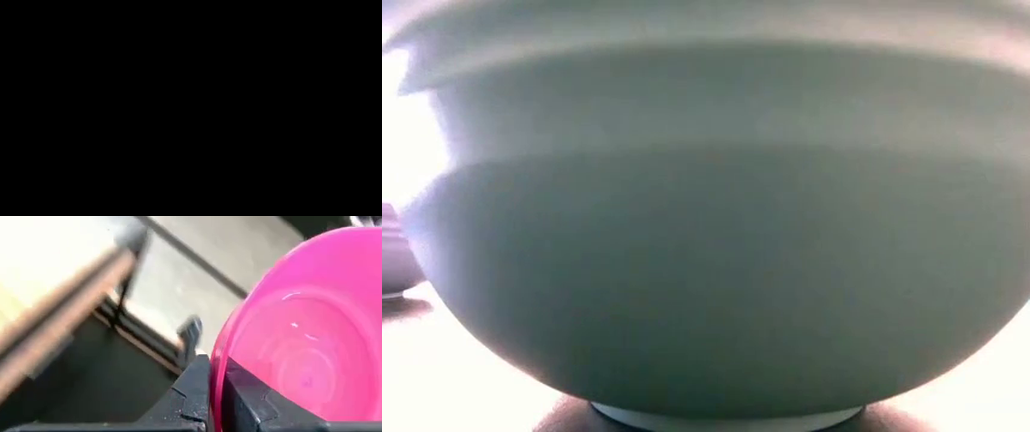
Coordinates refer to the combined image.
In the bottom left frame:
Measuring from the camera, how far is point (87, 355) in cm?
32.6

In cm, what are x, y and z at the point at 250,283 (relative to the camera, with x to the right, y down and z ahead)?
(39.7, -26.9, 180.1)

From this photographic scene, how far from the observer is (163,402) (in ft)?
0.220

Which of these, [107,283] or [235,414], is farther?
[107,283]

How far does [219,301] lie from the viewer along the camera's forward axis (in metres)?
1.608

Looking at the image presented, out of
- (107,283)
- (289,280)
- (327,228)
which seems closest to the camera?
(289,280)

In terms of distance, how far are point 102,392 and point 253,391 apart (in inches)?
10.77

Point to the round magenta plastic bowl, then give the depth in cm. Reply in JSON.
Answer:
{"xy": [327, 342], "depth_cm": 14.1}

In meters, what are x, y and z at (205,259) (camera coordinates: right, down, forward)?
(0.094, -0.410, 1.722)

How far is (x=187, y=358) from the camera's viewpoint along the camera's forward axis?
0.352 m

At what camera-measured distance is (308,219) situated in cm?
225.0

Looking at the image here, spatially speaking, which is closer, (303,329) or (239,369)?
(239,369)

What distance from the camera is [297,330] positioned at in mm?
138

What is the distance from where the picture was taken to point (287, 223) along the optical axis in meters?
2.367

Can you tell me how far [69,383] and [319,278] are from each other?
0.277m

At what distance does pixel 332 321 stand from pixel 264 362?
0.043 m

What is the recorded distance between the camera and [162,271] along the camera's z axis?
5.013 feet

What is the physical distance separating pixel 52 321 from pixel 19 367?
44 millimetres
